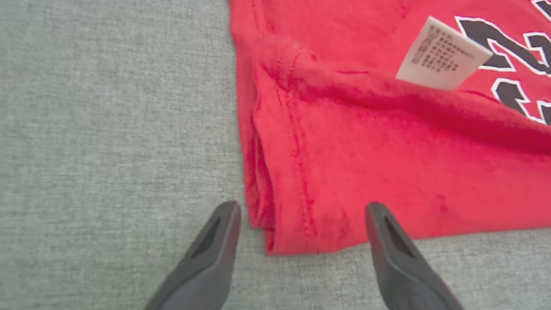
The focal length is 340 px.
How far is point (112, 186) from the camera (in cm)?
11.7
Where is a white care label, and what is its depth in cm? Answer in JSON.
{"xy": [442, 54], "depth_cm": 13.4}
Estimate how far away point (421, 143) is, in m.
0.158
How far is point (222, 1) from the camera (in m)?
0.163
